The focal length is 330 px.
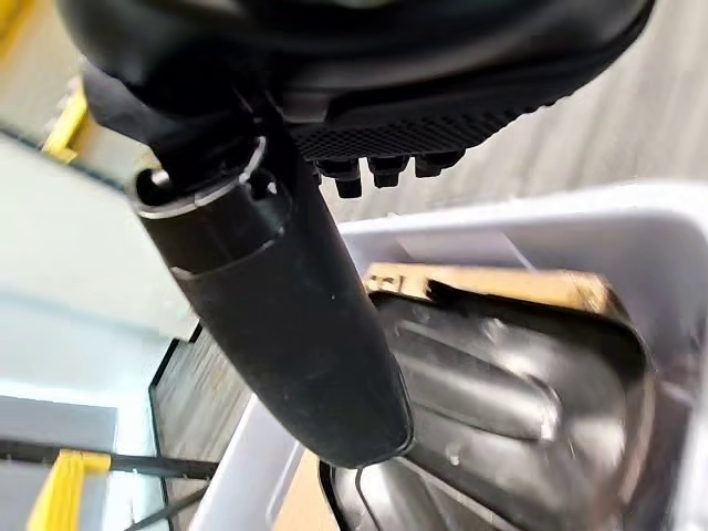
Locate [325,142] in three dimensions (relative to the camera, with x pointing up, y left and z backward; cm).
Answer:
(2.8, 0.6, -7.1)

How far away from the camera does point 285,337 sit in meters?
0.071

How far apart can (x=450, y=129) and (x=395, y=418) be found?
0.255ft

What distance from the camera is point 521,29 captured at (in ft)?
0.140

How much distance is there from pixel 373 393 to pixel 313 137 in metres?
0.065

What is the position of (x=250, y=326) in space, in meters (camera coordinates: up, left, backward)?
(-0.010, 0.021, -0.067)

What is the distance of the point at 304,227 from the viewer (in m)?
0.066

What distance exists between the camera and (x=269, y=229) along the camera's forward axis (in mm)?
61

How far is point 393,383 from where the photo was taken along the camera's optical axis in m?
0.096

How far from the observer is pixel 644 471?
18.3 cm

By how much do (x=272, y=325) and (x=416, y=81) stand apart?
0.166 feet

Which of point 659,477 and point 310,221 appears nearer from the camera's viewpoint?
point 310,221

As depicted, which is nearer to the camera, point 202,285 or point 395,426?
point 202,285

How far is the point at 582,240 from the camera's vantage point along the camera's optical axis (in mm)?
231

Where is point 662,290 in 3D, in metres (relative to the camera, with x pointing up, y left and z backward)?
(-0.009, -0.192, -0.208)

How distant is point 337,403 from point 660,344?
0.245 m

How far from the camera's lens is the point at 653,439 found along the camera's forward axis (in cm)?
18.5

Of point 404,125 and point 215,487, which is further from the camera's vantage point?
point 215,487

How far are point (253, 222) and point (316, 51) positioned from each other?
0.028 m

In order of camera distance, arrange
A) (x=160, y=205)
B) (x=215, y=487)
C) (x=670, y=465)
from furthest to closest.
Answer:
(x=215, y=487)
(x=670, y=465)
(x=160, y=205)

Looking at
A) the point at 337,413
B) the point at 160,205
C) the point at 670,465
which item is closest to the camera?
the point at 160,205

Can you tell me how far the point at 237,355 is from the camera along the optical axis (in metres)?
0.072

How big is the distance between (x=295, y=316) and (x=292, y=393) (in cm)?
2.1
